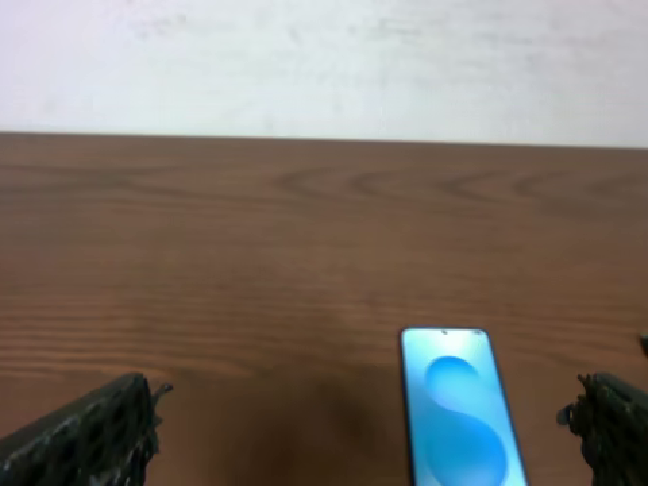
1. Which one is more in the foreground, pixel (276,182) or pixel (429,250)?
pixel (429,250)
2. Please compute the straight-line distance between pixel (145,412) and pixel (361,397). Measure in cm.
24.8
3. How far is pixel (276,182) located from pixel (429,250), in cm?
19.5
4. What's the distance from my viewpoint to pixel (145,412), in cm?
9.8
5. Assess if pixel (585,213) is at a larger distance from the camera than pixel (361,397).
yep
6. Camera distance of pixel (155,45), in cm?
50.8
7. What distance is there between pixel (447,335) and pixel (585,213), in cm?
26.4
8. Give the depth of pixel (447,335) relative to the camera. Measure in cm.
35.2
